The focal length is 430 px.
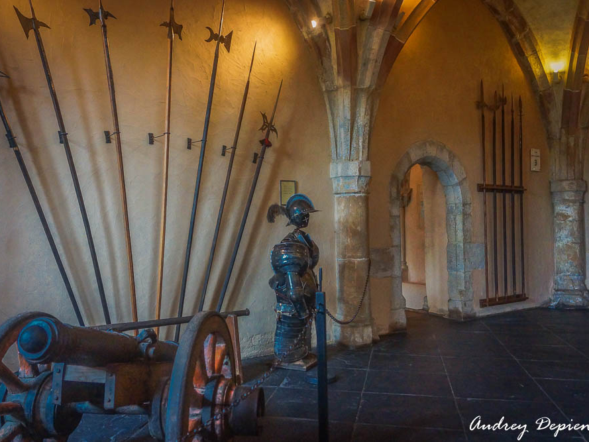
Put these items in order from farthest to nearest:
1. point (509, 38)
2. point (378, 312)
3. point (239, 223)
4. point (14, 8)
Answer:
point (509, 38) > point (378, 312) > point (239, 223) > point (14, 8)

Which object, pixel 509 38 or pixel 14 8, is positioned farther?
pixel 509 38

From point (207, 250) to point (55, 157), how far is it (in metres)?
1.51

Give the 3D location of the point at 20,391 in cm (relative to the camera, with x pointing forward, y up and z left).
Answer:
(184, -74, 119)

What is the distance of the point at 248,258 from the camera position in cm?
438

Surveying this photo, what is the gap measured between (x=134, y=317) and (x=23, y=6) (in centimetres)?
253

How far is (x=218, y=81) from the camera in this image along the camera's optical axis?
4274mm

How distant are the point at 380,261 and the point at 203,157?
8.49 feet

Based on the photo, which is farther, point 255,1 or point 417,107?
point 417,107

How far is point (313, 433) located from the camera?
107 inches

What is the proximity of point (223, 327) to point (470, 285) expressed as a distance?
4.97 meters

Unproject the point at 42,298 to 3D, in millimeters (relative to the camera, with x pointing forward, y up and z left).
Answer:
(3238, -593, 1924)

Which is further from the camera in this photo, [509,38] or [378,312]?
[509,38]

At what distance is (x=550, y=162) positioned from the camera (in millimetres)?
7402

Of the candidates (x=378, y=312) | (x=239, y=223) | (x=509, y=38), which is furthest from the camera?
(x=509, y=38)

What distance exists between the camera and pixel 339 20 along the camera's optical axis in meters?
4.50

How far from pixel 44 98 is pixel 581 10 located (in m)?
7.01

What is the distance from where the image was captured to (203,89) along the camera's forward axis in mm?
4145

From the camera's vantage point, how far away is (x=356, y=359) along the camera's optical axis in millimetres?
4351

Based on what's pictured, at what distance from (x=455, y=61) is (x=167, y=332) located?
5288 millimetres

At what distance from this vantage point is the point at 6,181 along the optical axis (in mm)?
3122

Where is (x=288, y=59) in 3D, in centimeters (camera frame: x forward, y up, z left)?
(480, 179, 7)

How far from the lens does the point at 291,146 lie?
15.6 ft
